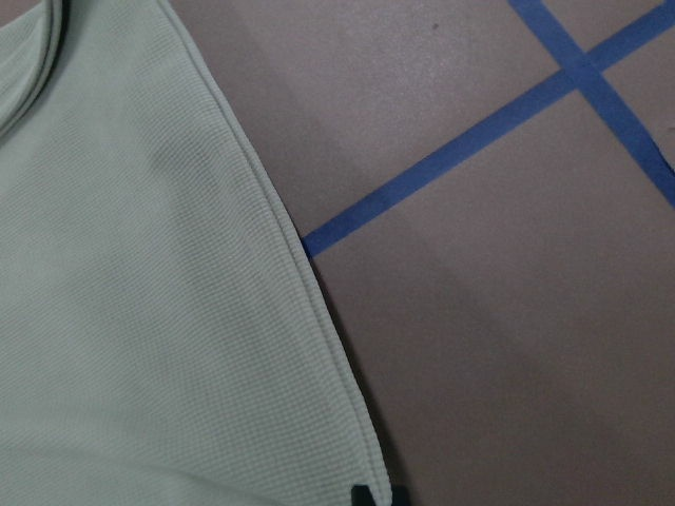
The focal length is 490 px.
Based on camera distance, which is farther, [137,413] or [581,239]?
[137,413]

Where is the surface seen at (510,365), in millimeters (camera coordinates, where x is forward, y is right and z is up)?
(183, 65, -43)

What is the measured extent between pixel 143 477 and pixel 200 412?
0.04 m

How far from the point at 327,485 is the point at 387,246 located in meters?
0.10

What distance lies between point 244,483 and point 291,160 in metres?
0.14

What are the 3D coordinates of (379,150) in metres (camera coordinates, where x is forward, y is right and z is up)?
(0.208, 0.017, 0.043)

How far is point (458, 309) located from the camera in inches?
7.51

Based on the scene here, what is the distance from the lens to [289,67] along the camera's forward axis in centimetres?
22.6

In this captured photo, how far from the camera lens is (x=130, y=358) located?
22.0 cm

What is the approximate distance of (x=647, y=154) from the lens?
180mm

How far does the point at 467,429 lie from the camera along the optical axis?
0.603 ft

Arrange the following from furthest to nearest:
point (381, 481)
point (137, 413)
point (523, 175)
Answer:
1. point (137, 413)
2. point (523, 175)
3. point (381, 481)

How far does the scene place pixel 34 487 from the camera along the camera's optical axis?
228mm

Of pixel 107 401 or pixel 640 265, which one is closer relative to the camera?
pixel 640 265

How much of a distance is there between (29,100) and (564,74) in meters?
0.27

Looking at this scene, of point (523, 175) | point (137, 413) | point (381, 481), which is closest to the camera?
point (381, 481)

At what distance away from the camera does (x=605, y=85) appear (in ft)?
0.61

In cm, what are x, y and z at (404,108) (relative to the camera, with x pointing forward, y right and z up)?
(20.8, 2.8, 6.1)

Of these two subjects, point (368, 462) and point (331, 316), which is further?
point (331, 316)

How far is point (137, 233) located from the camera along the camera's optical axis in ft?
0.75

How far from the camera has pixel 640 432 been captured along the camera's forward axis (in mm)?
169

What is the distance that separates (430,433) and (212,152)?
0.15 meters

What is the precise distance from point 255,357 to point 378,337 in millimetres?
52
